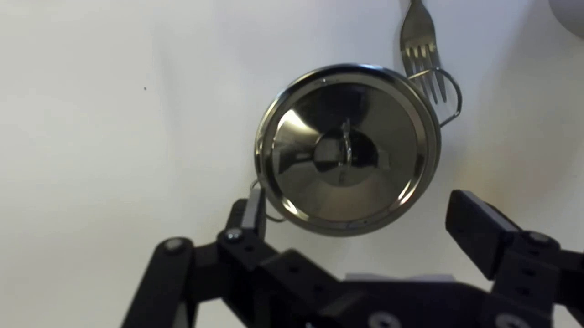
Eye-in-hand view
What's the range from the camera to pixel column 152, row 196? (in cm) 26.3
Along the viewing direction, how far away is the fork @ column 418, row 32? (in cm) 22.3
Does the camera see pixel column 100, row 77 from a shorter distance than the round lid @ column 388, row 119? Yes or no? No.
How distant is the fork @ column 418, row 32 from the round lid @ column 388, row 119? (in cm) 9.0
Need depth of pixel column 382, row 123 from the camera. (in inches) 6.8
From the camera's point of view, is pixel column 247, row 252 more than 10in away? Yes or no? No.
